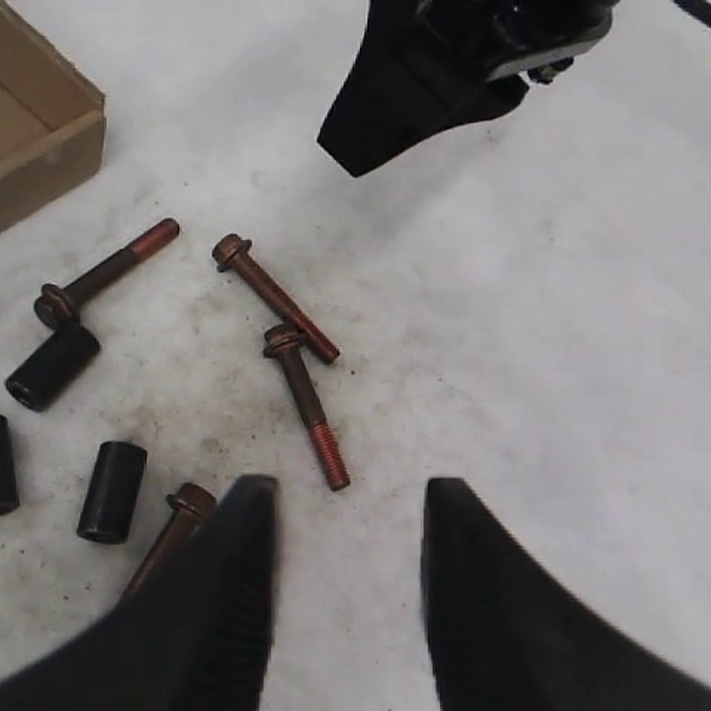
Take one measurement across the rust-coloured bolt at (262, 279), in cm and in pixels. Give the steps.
Actual span ≈ 6.3 cm
Edges: (219, 242), (324, 333)
Span in pixels = √((324 − 219)² + (333 − 242)²) = 139 px
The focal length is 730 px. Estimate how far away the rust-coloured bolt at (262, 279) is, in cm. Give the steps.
Distance = focal length × actual span / span in pixels = 730 × 6.3 / 139 = 33.1 cm
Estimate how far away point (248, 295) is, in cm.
33.6
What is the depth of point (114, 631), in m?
0.073
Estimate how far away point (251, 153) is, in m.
0.376
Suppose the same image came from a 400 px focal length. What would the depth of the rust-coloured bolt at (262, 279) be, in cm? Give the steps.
Distance = focal length × actual span / span in pixels = 400 × 6.3 / 139 = 18.1 cm
